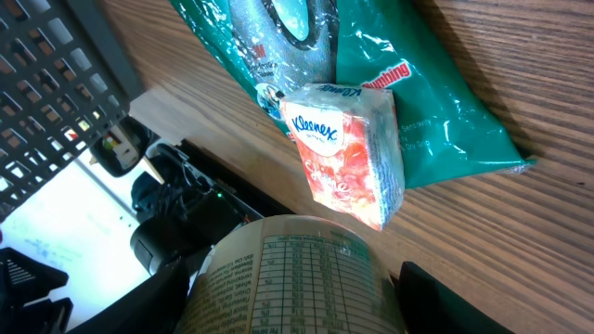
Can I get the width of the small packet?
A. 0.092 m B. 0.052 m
B.
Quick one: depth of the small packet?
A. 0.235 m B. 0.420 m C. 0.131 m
C.
